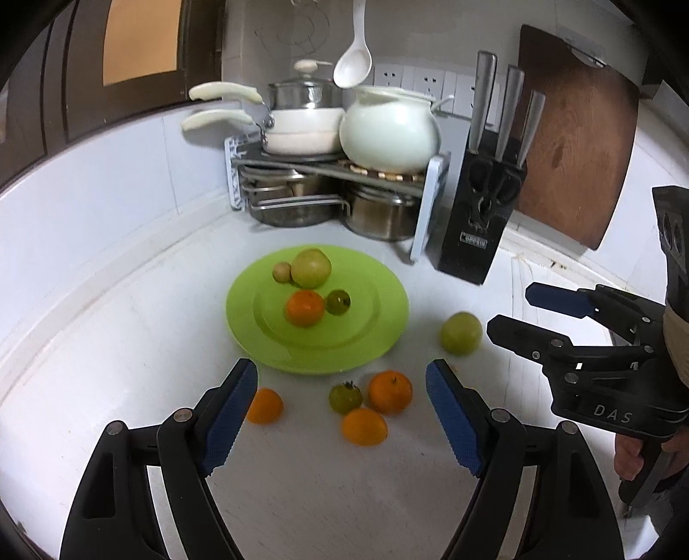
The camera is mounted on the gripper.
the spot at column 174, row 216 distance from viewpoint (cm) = 41
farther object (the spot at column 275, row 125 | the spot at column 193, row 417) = spot at column 275, row 125
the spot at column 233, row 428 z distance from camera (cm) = 8
